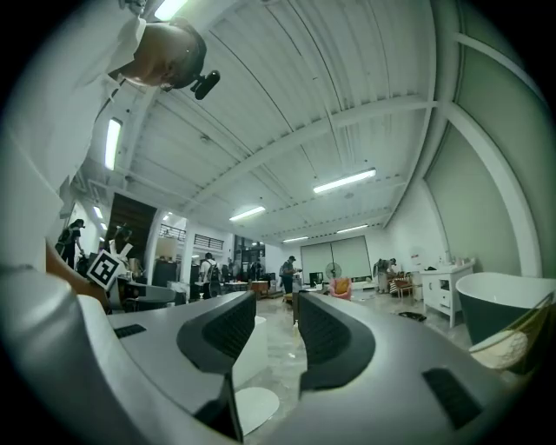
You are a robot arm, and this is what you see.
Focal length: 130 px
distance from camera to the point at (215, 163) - 213 centimetres
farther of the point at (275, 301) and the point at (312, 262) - The point at (312, 262)
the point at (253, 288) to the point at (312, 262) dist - 325 centimetres
